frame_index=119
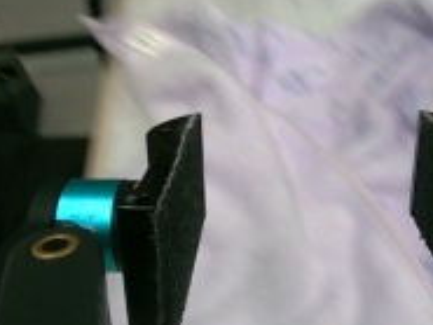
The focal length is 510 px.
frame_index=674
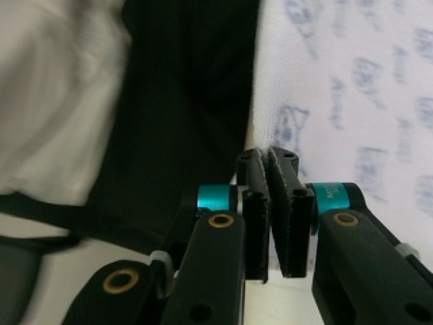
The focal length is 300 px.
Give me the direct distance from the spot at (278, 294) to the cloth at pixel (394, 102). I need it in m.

They're about 0.170 m apart.

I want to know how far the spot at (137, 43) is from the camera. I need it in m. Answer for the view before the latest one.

0.358 m.

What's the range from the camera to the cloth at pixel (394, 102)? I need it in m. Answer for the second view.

I'd estimate 0.221 m.

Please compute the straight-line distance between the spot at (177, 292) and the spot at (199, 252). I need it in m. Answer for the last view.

~0.011 m

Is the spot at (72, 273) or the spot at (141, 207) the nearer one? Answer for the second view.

It's the spot at (141, 207).

